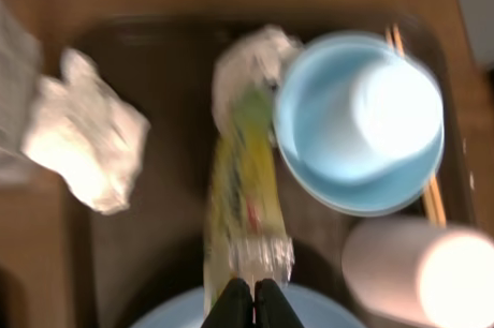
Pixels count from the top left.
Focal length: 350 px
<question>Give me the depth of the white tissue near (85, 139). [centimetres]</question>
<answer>about 20.9 cm</answer>
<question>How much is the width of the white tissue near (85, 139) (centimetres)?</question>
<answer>about 8.0 cm</answer>
